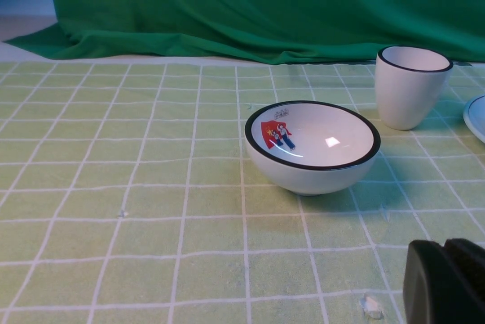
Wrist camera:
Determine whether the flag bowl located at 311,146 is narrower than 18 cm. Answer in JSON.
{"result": true}

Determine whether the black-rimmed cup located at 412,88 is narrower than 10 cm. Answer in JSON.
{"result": true}

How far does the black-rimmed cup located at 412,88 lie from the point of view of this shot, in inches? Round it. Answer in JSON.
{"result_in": 16}

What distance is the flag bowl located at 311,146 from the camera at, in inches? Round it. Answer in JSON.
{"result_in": 15}

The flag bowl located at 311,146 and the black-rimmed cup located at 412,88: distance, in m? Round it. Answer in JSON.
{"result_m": 0.12}

